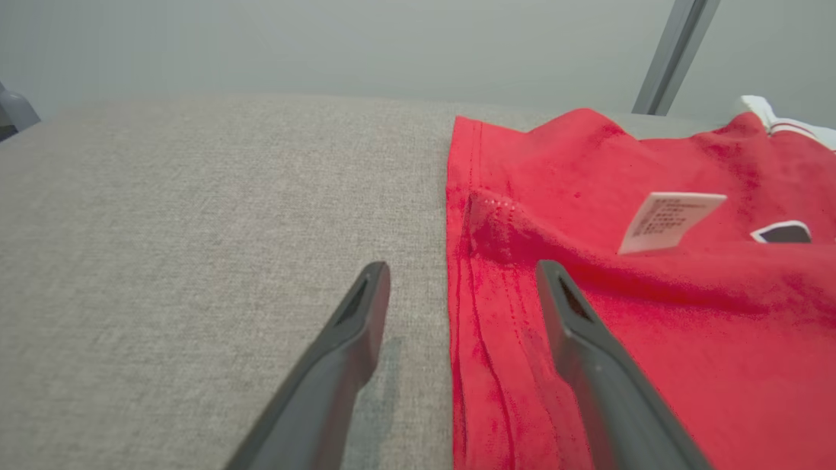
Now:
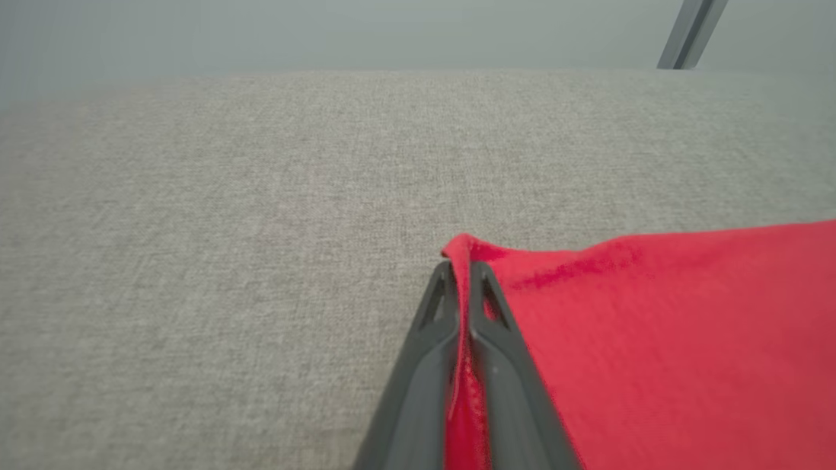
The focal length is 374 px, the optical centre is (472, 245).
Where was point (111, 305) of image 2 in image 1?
[186, 222]
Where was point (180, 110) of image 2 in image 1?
[233, 113]
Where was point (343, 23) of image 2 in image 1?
[362, 61]
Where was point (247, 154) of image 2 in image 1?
[280, 144]
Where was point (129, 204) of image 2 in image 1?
[197, 168]
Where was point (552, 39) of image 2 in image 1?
[539, 84]
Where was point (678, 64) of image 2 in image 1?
[651, 109]
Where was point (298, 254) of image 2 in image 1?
[310, 202]
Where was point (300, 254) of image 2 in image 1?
[312, 202]
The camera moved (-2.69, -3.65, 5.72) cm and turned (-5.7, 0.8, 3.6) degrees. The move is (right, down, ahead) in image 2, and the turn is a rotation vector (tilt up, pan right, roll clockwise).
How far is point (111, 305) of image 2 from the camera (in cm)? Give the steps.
Same point in image 1: (186, 222)
Lens distortion: too large to triangulate
Estimated depth ≈ 10.5 cm
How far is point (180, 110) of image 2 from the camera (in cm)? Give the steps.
Same point in image 1: (233, 113)
Lens distortion: too large to triangulate
Estimated depth ≈ 18.8 cm
